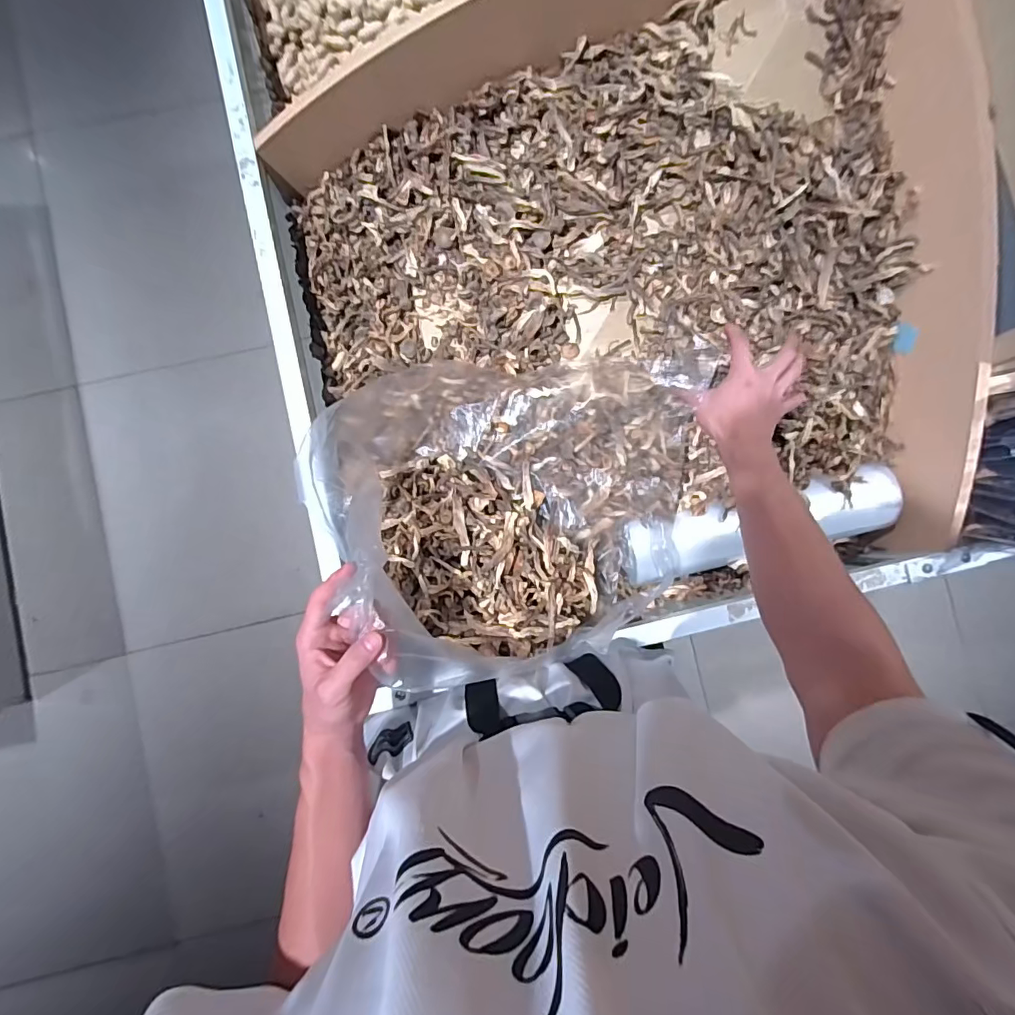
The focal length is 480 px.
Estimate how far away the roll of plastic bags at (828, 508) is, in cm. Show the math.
Edges: (626, 560), (902, 492)
Actual size ≈ 36.5 cm
Apparent size = √((902 − 626)² + (560 − 492)²) = 284 px
Distance = focal length × actual size / apparent size = 480 × 36.5 / 284 = 61.7 cm
